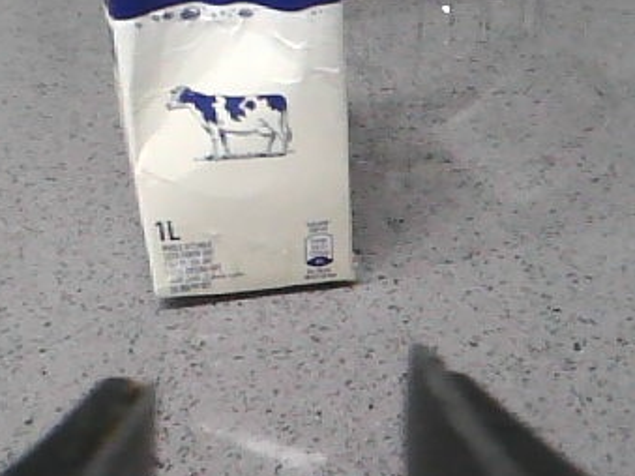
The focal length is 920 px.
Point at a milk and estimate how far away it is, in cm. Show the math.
Position in the image: (225, 59)
Edge pixels: (116, 56), (344, 48)
Apparent size = √((344 − 116)² + (56 − 48)²) = 228 px
Actual size ≈ 7.0 cm
Depth = focal length × actual size / apparent size = 920 × 7.0 / 228 = 28.2 cm
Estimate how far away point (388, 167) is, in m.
0.400
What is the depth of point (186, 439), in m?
0.288
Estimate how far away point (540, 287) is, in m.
0.327
